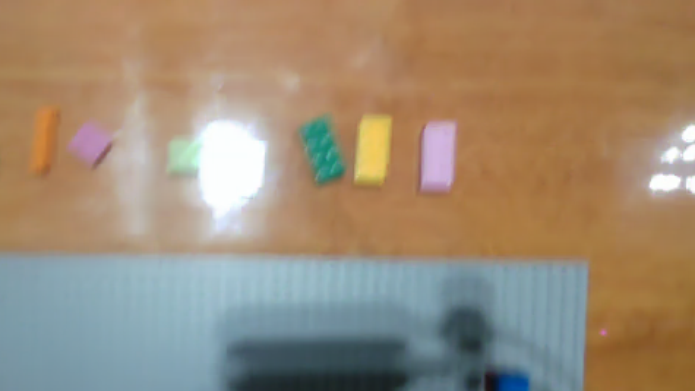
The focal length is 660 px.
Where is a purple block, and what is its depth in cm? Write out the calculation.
Pixel: (88, 145)
Endpoints: (79, 158), (101, 129)
Apparent span = sqrt((101 - 79)^2 + (158 - 129)^2) = 36 px
Actual span: about 1.9 cm
Distance = focal length * actual span / apparent span = 660 * 1.9 / 36 = 34.8 cm
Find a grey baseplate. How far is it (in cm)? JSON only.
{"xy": [79, 371], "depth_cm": 35.3}
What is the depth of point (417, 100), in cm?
36.3
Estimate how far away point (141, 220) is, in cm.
35.6
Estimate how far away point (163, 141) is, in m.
0.356
